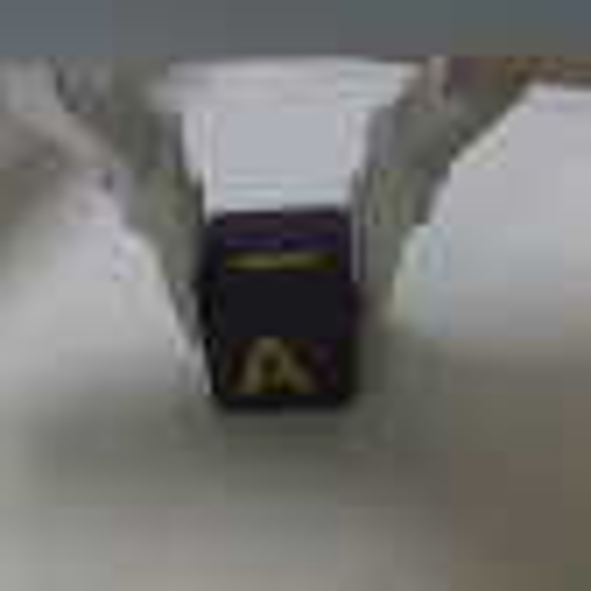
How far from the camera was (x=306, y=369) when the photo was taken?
0.602 feet

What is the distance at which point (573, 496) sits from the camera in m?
0.16

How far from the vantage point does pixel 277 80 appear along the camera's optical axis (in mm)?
286

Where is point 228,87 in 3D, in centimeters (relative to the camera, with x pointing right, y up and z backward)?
(-2.9, 8.1, -28.7)

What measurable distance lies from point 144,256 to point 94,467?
2.85 inches

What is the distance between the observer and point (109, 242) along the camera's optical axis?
0.23m

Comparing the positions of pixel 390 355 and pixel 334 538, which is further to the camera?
pixel 390 355

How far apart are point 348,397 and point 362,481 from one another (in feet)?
0.07

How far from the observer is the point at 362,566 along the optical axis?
0.516 ft

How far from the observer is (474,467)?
0.17 m

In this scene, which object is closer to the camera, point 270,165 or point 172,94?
point 270,165

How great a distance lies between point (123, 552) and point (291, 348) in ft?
0.19

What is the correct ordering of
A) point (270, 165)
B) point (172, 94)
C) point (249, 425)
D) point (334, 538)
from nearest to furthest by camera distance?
point (334, 538) < point (249, 425) < point (270, 165) < point (172, 94)

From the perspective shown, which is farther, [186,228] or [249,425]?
[249,425]

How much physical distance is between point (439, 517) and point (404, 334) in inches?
2.03

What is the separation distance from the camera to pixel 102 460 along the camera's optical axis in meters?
0.18

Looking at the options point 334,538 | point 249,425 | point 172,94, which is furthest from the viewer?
point 172,94

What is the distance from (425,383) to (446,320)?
2.2 cm

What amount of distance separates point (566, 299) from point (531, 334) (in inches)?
0.62

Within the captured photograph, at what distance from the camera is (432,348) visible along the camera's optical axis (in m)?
0.19

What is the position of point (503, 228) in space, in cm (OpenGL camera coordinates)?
(5.9, 2.0, -21.9)

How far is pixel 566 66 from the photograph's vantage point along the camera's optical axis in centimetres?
27.0

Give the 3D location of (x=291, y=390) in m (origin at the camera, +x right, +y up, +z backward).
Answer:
(-0.003, -0.024, -0.189)
